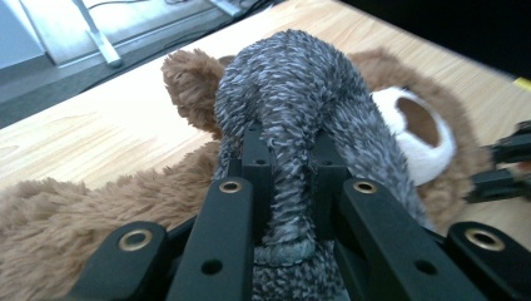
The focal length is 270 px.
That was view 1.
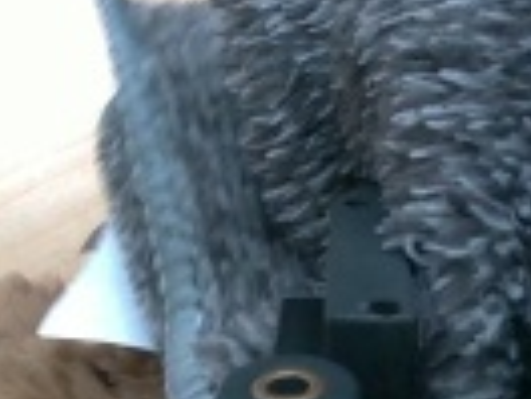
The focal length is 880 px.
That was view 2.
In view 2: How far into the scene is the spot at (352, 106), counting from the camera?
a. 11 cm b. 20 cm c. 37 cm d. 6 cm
a

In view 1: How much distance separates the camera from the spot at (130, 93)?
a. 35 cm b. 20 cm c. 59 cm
a

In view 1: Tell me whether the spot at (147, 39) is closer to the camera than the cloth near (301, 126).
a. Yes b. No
b

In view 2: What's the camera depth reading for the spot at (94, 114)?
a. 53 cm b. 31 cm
b

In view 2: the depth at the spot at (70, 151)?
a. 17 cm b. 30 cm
b

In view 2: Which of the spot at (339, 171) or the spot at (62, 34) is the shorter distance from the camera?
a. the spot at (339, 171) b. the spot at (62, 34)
a

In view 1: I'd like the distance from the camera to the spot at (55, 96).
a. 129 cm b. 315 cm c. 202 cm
a

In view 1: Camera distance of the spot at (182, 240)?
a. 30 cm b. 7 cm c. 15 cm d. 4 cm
b

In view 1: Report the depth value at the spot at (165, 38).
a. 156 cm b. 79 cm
a

